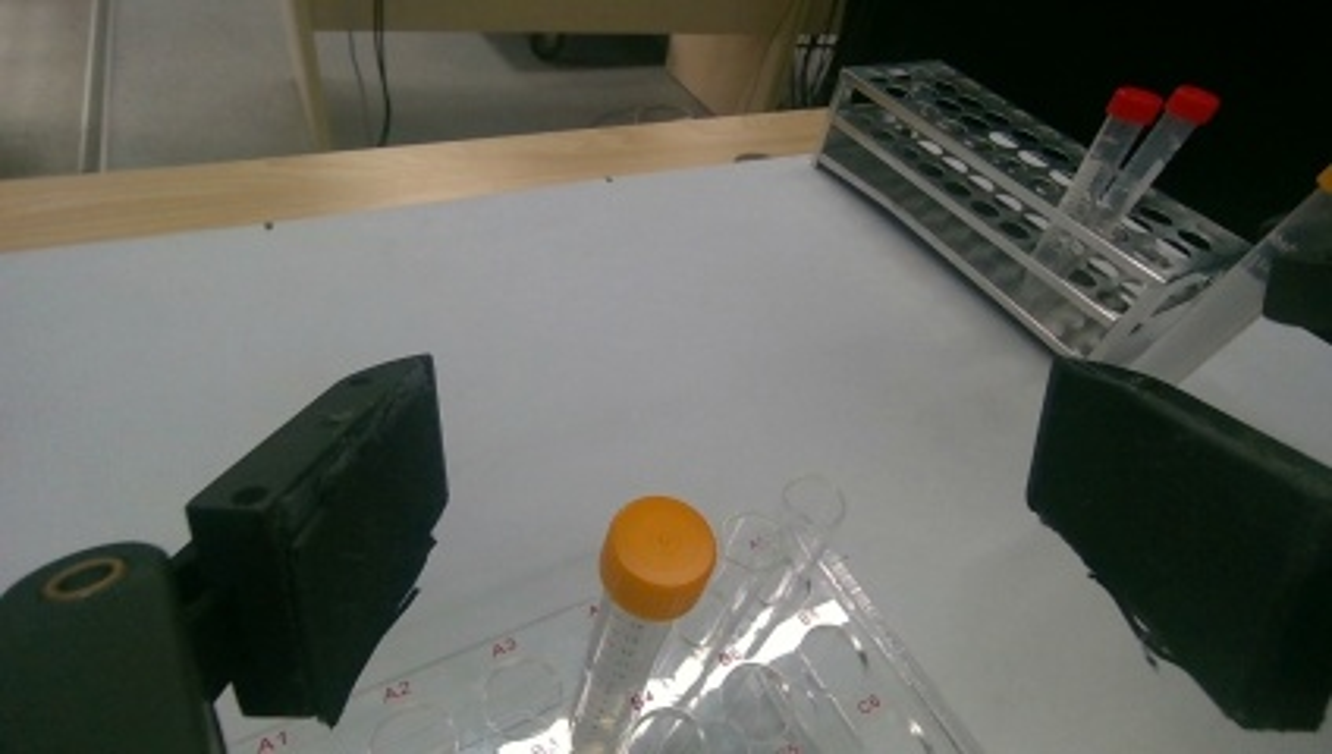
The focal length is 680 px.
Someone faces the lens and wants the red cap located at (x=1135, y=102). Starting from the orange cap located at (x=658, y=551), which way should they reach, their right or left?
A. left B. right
A
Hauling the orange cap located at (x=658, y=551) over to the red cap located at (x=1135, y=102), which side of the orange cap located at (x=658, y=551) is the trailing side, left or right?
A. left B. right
A
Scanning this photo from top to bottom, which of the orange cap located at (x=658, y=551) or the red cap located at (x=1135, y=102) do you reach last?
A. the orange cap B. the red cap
A
